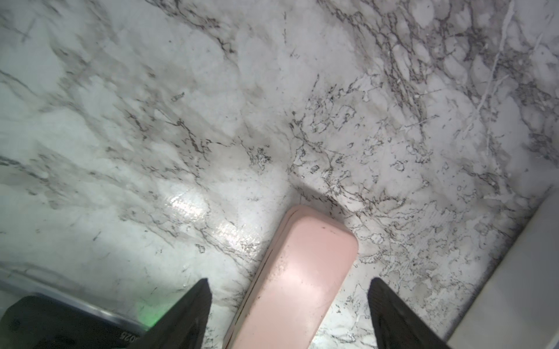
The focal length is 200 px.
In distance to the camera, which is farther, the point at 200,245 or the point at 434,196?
the point at 434,196

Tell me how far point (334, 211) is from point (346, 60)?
0.416 ft

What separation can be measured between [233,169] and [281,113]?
61 mm

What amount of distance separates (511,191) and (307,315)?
10.68 inches

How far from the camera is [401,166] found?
0.195 m

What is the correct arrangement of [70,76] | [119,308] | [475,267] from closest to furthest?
[70,76] → [119,308] → [475,267]

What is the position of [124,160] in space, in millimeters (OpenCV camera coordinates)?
(-123, -12, 149)

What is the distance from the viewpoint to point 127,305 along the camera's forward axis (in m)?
0.169

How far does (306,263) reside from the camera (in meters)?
0.161

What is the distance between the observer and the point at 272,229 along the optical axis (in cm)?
18.2

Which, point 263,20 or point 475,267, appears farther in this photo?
point 475,267

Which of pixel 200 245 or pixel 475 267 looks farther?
pixel 475 267

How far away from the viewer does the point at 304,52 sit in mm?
160

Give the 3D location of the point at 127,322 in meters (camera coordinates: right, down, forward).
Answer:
(-0.138, 0.119, 0.170)

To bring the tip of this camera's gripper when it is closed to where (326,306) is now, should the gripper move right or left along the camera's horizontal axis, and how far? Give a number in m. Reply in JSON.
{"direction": "right", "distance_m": 0.037}

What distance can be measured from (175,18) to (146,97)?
5.7cm

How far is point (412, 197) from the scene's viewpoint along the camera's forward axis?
0.669 feet

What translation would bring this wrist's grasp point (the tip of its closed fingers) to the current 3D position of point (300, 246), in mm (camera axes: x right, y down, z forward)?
(12, 1, 61)

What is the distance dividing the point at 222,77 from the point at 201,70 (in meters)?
0.015

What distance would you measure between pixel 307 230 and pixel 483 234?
0.232 metres

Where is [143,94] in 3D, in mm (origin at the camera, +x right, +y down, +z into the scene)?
(-104, -58, 145)

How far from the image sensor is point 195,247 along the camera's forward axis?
0.561 ft

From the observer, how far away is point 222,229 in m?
0.173

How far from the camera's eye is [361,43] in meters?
0.167

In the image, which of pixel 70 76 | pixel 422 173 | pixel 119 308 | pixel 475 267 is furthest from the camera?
pixel 475 267

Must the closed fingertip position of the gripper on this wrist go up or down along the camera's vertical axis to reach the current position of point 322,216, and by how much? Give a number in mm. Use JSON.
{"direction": "up", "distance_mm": 18}

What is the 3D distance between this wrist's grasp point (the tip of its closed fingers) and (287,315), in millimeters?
94
